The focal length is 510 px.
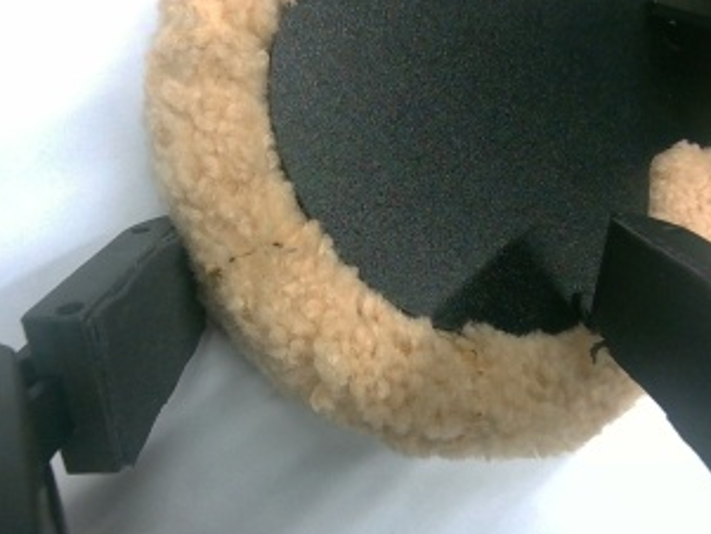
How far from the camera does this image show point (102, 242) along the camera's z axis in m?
0.103

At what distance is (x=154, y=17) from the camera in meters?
0.118

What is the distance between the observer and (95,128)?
108mm

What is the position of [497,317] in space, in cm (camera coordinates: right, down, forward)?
(2.5, 0.9, 8.9)

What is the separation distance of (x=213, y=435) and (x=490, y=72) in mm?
91

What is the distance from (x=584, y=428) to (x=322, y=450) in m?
0.051

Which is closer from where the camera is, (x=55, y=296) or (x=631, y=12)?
(x=55, y=296)

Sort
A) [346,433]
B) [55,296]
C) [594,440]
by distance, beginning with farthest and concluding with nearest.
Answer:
[594,440] → [346,433] → [55,296]

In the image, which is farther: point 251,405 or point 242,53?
point 251,405

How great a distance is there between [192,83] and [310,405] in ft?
0.172

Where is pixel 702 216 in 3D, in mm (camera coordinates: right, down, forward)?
(74, -11, 108)

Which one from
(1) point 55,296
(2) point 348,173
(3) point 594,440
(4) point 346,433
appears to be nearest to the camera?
(1) point 55,296

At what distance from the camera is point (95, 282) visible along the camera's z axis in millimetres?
68

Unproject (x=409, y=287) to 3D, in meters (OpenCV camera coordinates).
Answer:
(0.009, 0.003, 0.085)

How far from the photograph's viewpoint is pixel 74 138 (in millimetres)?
106

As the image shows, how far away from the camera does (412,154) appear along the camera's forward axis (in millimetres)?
92

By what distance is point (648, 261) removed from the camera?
7.8 cm

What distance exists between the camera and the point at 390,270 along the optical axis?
0.277 feet

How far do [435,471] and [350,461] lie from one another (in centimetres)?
2.0

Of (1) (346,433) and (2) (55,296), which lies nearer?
(2) (55,296)

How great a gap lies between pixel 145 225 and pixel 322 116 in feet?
0.113

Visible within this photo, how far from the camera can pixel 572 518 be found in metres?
0.122

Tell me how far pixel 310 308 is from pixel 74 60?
81 millimetres
